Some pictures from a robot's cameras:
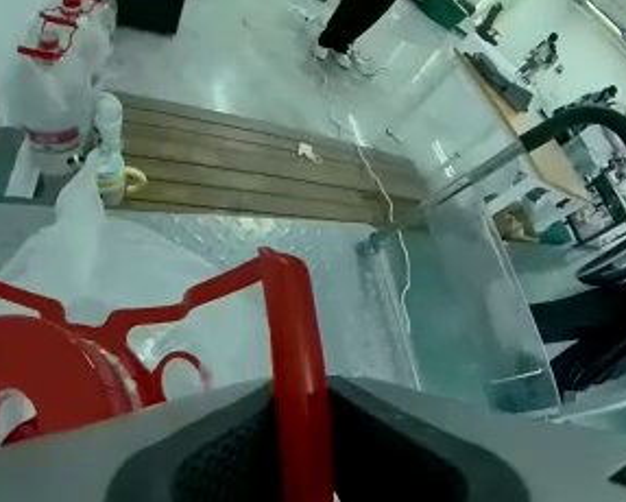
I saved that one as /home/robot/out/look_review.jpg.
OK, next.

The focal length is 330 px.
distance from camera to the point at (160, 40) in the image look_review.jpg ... 1.52 m
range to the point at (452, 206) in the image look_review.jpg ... 0.68 m
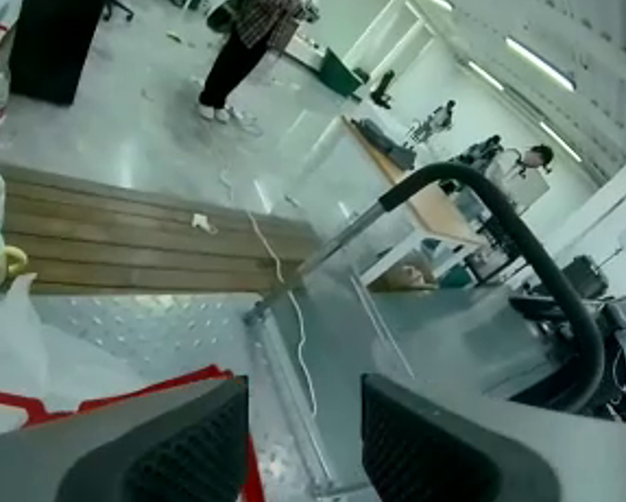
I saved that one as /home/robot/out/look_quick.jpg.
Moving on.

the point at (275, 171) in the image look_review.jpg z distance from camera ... 1.34 m
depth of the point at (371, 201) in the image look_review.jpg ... 1.57 m
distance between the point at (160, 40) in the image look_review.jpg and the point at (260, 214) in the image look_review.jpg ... 1.28 m
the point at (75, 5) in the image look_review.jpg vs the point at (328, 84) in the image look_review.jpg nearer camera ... The point at (75, 5) in the image look_review.jpg
